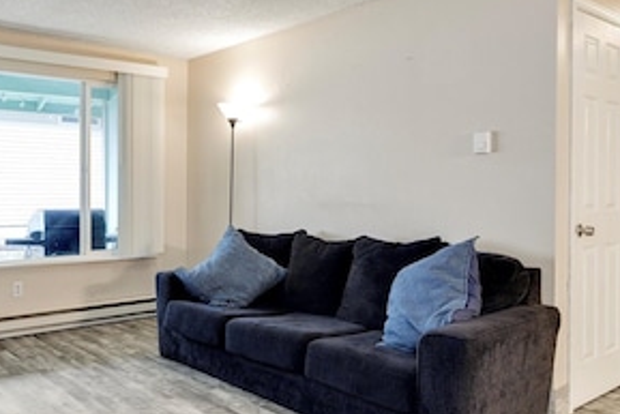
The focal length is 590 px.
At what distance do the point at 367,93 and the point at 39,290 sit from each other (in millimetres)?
2943

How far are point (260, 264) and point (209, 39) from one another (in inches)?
77.7

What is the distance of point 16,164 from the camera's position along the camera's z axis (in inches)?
175

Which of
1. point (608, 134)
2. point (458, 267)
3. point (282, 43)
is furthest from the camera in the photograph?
point (282, 43)

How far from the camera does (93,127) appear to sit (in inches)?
193

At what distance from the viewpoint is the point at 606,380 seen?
12.3 ft

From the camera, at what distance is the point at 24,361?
3.69 meters

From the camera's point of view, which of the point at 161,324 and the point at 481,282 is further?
the point at 161,324

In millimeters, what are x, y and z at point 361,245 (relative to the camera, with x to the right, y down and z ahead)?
(277, 235, 3761)

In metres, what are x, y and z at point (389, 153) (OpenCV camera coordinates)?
(0.46, -0.34, 3.92)

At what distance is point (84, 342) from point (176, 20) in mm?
2502

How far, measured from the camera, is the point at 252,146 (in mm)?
4844

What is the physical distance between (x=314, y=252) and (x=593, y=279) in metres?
1.54

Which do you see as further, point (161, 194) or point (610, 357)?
point (161, 194)

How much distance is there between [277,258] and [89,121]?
6.81 feet

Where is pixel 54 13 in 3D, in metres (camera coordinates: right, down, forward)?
(-1.80, -1.36, 3.86)

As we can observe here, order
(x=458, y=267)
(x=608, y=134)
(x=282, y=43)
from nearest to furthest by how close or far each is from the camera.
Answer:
(x=458, y=267)
(x=608, y=134)
(x=282, y=43)

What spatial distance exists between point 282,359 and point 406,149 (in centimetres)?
153

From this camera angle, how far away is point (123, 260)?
499 centimetres

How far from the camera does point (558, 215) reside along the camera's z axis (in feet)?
10.7

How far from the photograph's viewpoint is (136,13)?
13.0 ft

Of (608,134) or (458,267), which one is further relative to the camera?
(608,134)

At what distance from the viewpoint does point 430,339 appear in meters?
2.61
